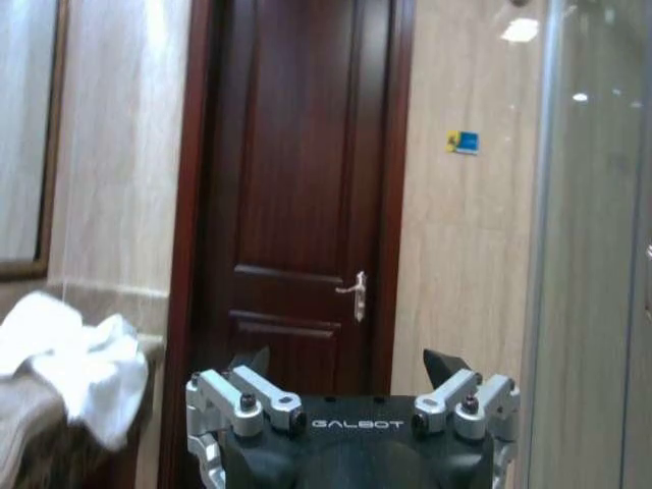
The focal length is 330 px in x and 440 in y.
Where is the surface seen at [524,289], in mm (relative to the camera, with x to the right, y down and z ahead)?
(688, 116, 1191)

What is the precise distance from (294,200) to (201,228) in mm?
350

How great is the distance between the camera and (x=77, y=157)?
3.721 ft

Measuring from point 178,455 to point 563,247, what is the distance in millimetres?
1407

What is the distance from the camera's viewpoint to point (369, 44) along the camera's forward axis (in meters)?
1.280

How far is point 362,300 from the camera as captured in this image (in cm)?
124.7

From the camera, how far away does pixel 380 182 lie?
49.16 inches

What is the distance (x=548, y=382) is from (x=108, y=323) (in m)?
1.360

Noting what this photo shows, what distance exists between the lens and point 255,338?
124.7 centimetres

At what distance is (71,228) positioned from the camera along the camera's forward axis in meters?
1.128

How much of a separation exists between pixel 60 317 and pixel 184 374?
389 millimetres

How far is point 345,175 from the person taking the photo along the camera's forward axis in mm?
1271

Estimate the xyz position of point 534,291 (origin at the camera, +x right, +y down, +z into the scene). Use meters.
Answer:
(0.706, 0.119, 1.161)

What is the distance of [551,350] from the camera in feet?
3.510

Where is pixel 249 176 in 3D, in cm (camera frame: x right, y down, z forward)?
(-31.7, -20.0, 126.0)

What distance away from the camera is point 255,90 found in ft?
4.153

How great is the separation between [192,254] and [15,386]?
0.523m

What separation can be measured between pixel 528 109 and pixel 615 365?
2.323 ft
